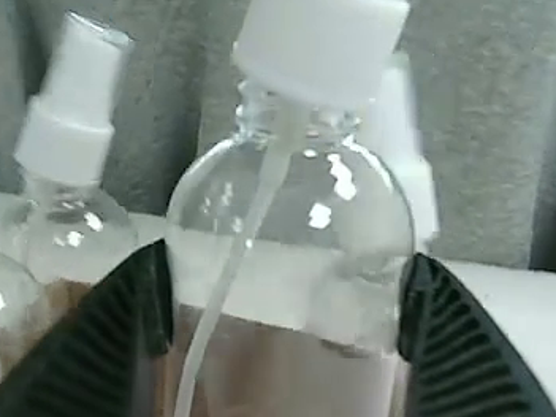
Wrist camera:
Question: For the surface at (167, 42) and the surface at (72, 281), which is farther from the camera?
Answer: the surface at (167, 42)

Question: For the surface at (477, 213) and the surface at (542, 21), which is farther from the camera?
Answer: the surface at (477, 213)

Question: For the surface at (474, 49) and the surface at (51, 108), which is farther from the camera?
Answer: the surface at (474, 49)

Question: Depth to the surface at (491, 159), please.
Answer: 0.331 m

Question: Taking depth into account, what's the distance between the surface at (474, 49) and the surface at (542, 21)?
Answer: 0.030 m

